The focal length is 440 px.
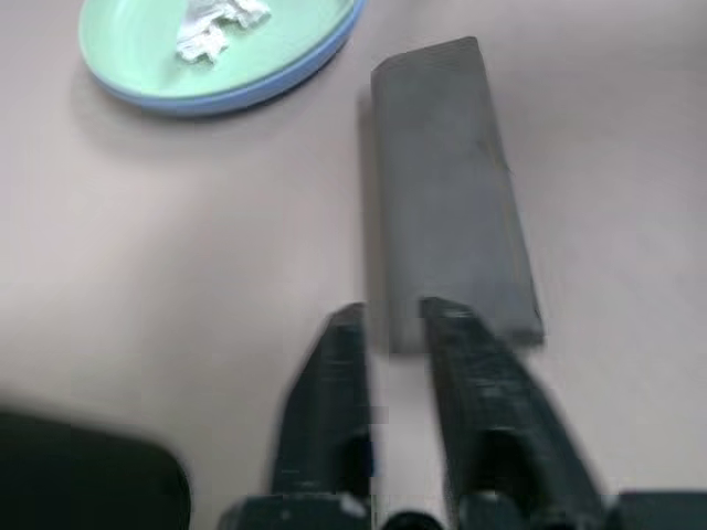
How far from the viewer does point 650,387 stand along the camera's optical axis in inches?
6.36

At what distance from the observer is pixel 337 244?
20.5 cm

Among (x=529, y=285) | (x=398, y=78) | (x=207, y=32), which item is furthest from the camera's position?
(x=207, y=32)

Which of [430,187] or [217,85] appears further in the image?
[217,85]

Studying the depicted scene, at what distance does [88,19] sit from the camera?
10.96 inches

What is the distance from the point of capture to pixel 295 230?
8.43 inches

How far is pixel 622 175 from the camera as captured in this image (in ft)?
0.650

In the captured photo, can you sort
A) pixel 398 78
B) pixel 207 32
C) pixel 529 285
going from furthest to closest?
1. pixel 207 32
2. pixel 398 78
3. pixel 529 285

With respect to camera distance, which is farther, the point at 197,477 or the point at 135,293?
the point at 135,293

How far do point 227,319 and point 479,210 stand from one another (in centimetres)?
12.0

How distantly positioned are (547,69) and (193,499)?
0.261 m

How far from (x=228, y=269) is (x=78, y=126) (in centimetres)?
15.8

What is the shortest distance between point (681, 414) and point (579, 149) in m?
0.121

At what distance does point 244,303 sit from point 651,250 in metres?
0.179

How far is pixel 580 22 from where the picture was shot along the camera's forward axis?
23.8 centimetres

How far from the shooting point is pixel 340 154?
0.740ft

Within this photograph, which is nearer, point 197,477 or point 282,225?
point 197,477

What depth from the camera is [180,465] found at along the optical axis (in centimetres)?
17.1

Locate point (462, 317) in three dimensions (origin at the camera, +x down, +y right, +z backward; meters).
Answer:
(0.010, 0.022, -0.087)

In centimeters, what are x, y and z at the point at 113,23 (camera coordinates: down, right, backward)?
(-16.1, -15.8, -28.5)

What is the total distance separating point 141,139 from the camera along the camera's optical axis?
0.847ft

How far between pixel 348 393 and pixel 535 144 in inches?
7.23

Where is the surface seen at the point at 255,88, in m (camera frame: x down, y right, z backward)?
(-0.094, -0.051, -0.229)
